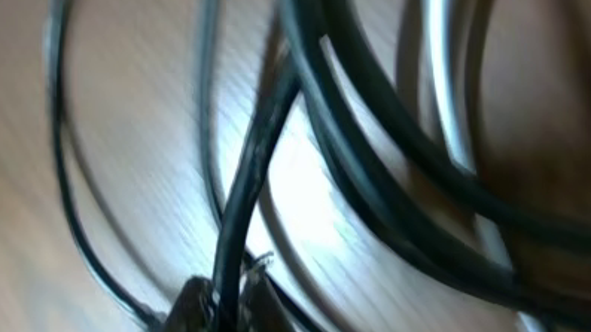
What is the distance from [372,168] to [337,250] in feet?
0.083

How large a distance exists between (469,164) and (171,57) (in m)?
0.080

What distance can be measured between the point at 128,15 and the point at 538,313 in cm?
12.4

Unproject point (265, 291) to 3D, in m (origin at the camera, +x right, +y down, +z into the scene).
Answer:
(-0.006, 0.023, 0.089)

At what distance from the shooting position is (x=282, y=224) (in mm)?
128

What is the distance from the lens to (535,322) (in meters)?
0.107

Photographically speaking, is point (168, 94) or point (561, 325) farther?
point (168, 94)

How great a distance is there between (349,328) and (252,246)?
1.27 inches

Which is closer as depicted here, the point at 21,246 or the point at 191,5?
the point at 191,5

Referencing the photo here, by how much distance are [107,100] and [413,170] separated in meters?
0.096

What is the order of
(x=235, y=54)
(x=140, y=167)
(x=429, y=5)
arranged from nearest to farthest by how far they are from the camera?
(x=429, y=5) < (x=235, y=54) < (x=140, y=167)

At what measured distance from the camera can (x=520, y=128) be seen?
0.098 m

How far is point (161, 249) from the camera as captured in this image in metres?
0.153

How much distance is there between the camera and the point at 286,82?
116 millimetres

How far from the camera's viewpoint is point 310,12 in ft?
0.348

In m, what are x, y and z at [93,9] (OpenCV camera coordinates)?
(-0.062, -0.048, 0.140)

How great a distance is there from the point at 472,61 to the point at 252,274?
0.077m

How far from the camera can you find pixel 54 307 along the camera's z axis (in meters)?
0.194

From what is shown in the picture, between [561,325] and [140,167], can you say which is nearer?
[561,325]

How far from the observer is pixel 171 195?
0.475 feet

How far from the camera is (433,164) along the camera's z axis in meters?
0.104

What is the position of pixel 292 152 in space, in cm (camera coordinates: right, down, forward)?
(-0.1, -0.3, 12.1)

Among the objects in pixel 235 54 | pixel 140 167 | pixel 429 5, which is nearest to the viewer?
pixel 429 5
